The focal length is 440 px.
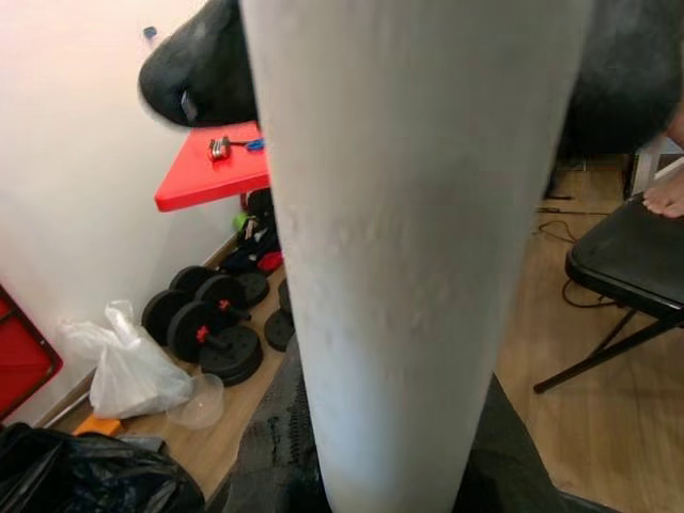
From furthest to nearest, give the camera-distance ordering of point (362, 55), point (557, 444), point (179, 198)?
point (557, 444) → point (179, 198) → point (362, 55)

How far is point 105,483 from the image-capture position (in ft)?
2.95

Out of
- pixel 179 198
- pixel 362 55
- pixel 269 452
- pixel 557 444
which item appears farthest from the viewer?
pixel 557 444

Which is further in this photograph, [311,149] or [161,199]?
[161,199]

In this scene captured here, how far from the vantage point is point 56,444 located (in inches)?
35.38

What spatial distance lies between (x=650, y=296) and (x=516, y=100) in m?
0.95

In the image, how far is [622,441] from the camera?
0.93 meters

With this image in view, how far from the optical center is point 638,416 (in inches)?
38.26

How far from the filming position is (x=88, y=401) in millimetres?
1335

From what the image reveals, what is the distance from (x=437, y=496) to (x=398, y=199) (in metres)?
0.05

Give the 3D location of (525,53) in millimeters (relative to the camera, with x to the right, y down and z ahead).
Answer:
(16, -18, 38)

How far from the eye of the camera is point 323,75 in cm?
4.0

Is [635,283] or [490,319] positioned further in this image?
[635,283]

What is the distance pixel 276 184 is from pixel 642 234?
1.08 m

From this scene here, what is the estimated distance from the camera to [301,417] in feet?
0.21

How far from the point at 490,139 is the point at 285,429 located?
5.0cm

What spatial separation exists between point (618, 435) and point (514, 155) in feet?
3.78

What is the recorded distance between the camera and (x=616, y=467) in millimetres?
895

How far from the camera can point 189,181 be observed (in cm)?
82.2

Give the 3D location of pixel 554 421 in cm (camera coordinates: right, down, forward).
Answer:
(48.5, 38.8, 100.1)

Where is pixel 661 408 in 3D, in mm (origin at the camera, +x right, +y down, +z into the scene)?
(715, 349, 975)

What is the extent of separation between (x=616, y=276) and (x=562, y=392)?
1.189ft
